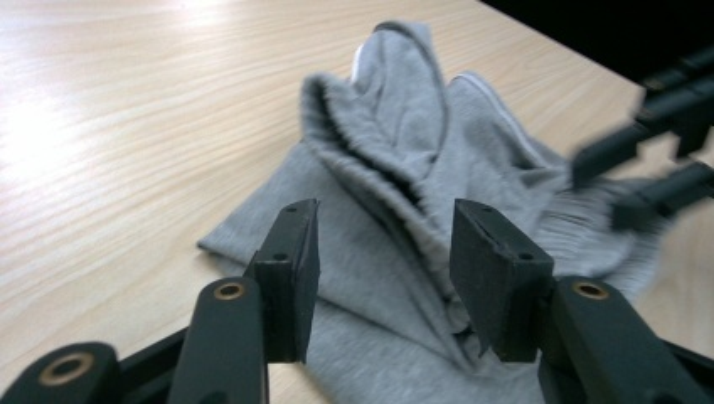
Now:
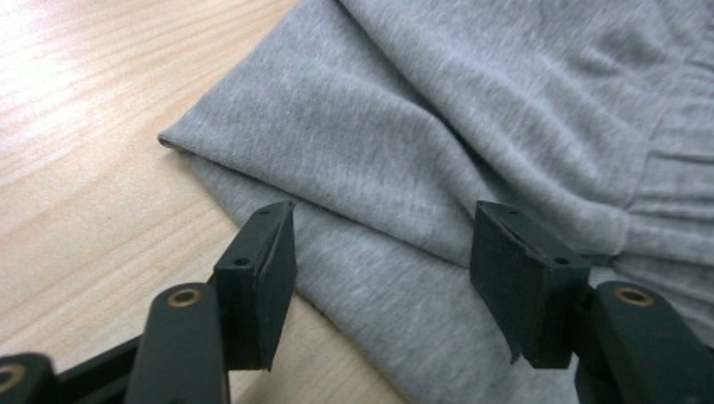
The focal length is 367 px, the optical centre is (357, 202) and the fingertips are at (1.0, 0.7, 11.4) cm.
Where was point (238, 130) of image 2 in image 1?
[258, 239]
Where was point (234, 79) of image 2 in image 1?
[254, 202]
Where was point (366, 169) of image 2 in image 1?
[347, 267]
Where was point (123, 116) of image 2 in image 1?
[168, 223]
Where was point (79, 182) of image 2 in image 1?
[137, 274]
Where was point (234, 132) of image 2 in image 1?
[255, 240]
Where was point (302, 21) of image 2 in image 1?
[298, 159]
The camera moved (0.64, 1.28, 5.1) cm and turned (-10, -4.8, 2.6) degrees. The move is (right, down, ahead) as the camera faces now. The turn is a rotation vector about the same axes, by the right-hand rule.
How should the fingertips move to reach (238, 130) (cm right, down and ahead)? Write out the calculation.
In image 1: (258, 239)
Lens distortion: small
Without the rotation = (258, 239) rotated by (10, 4.8, -2.6) degrees = (291, 178)
Disparity in x = 291 - 238 = 53 px
Pixels from centre = 291 - 357 = -66 px
Depth = (focal length × move right - pixels from centre × move ahead) / disparity = (367 × 0.64 - (-66) × 5.1) / 53 = (234.88 - (-336.6)) / 53 = 571.48 / 53 = 10.8 cm
Right of the camera = (x - centre x) × depth / focal length = (238 - 357) × 10.8 / 367 = -3.5 cm
Down from the camera = (y - centre y) × depth / focal length = (130 - 202) × 10.8 / 367 = -2.1 cm
Offset = (right, down, depth) - fingertips = (-3.5, -2.1, 10.8) - (1.0, 0.7, 11.4) = (-4.5, -2.8, -0.6) cm
Would the fingertips close on that exact spot? no
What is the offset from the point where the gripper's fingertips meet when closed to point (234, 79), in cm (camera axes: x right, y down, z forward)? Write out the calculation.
In image 1: (254, 202)
Lens distortion: small
Without the rotation = (254, 202) rotated by (10, 4.8, -2.6) degrees = (284, 142)
Disparity in y = 142 - 79 = 63 px
Pixels from centre = 142 - 202 = -60 px
Depth = (focal length × move down - pixels from centre × move ahead) / disparity = (367 × 1.28 - (-60) × 5.1) / 63 = (469.76 - (-306)) / 63 = 775.76 / 63 = 12.3 cm
Right of the camera = (x - centre x) × depth / focal length = (234 - 357) × 12.3 / 367 = -4.1 cm
Down from the camera = (y - centre y) × depth / focal length = (79 - 202) × 12.3 / 367 = -4.1 cm
Offset = (right, down, depth) - fingertips = (-4.1, -4.1, 12.3) - (1.0, 0.7, 11.4) = (-5.1, -4.8, 0.9) cm
Would the fingertips close on that exact spot? no
